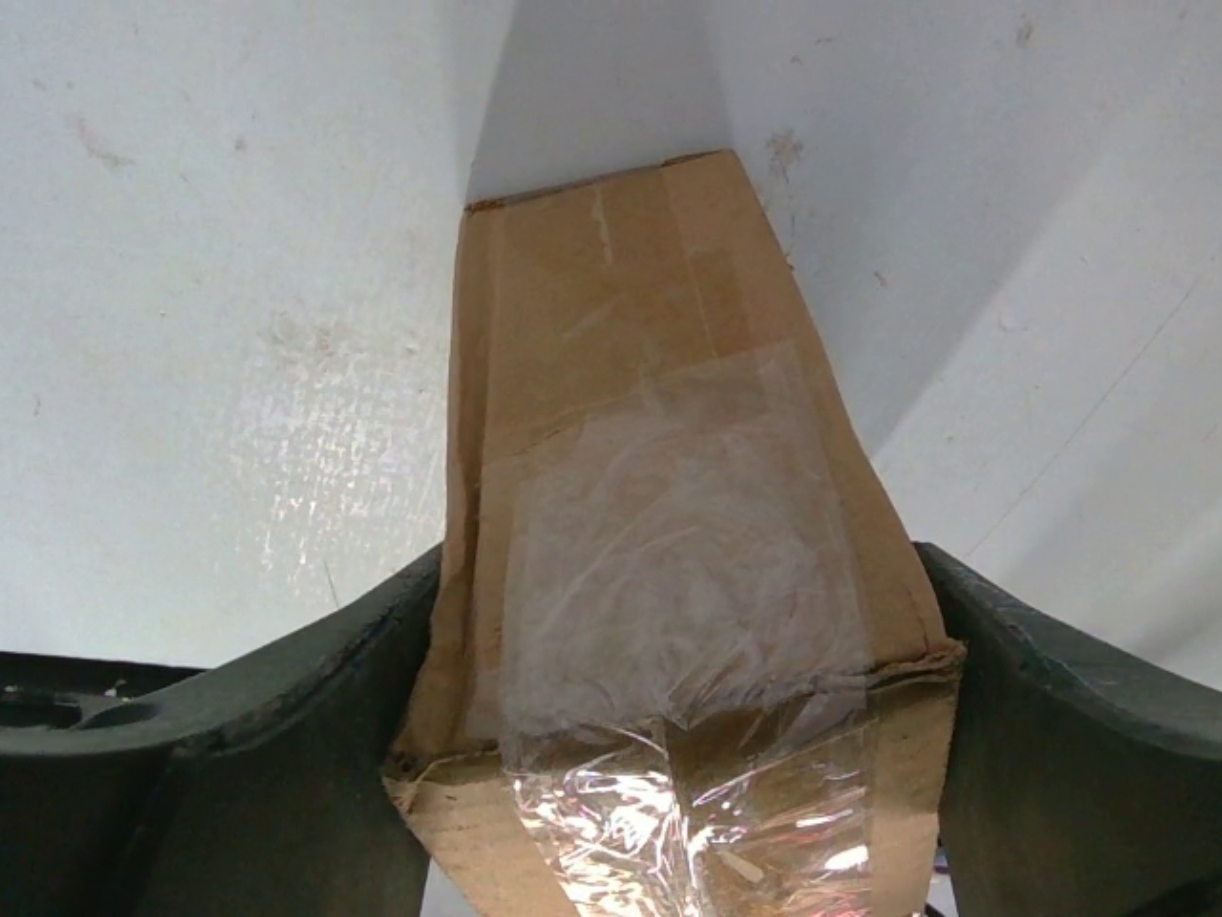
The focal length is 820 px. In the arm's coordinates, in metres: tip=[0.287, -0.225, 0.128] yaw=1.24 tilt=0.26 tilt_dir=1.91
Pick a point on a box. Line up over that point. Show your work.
Box: pixel (625, 287)
Spot straight below the gripper: (692, 558)
Offset right in the image ≈ -0.003 m
Offset up in the image ≈ 0.023 m
Image right, in the arm's axes = (cos(yaw), sin(yaw)) = (cos(1.24), sin(1.24)) = (0.325, 0.946)
Image up, in the arm's axes = (-sin(yaw), cos(yaw)) = (-0.946, 0.325)
Move = offset right × image right + offset up × image up = -0.003 × (0.325, 0.946) + 0.023 × (-0.946, 0.325) = (-0.023, 0.005) m
Goal = tip + move = (0.287, -0.225) + (-0.023, 0.005) = (0.264, -0.220) m
Distance to move = √((-0.023)² + 0.005²) = 0.024 m
Lined up before the move (within 0.02 m)? 0.024 ≥ 0.02, so no
